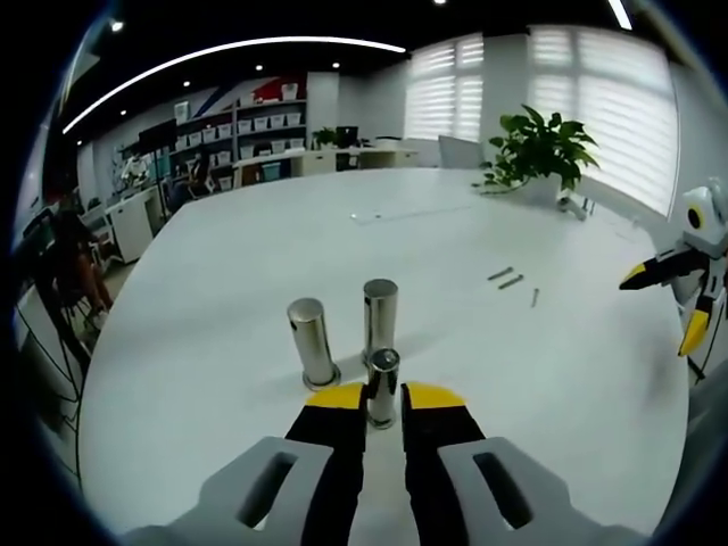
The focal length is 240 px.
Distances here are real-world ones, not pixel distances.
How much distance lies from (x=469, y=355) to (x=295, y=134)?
16.764 feet

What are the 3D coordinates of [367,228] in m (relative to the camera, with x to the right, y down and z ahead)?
(-0.020, -0.082, 0.387)

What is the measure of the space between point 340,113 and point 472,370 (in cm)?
553.6

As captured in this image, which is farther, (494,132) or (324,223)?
(494,132)

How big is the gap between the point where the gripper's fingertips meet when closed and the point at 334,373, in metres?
0.054

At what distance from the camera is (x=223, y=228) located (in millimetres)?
400

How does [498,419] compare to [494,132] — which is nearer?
[498,419]

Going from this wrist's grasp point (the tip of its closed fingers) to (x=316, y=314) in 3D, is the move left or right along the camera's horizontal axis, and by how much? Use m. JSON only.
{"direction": "left", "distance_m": 0.036}

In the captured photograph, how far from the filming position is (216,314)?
200 millimetres

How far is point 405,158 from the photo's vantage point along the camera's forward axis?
2.851 metres

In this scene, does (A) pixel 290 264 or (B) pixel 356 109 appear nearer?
(A) pixel 290 264

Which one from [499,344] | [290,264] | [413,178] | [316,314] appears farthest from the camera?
[413,178]

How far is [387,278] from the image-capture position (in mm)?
266

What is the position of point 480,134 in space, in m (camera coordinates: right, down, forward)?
(1.245, -1.785, 2.423)

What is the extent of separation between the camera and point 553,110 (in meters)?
1.499

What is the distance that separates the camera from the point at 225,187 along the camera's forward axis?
379.7 centimetres

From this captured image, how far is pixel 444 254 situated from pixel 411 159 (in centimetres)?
301.0

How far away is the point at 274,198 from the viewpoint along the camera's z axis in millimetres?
570

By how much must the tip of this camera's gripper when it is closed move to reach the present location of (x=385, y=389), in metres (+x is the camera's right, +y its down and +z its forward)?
(-0.001, -0.006, -0.010)

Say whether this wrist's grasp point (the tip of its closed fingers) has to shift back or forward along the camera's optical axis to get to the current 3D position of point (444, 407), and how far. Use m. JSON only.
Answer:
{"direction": "back", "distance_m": 0.034}

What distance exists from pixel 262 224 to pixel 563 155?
2.980 feet

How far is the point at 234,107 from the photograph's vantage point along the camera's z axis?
10.240 ft

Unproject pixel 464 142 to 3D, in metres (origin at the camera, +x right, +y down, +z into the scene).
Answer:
(0.537, -0.866, 1.297)

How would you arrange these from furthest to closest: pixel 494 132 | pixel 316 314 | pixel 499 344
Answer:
1. pixel 494 132
2. pixel 499 344
3. pixel 316 314

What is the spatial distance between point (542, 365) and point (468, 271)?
151 mm

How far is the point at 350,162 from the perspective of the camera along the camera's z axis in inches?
140.46

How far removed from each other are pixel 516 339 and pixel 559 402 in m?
0.072
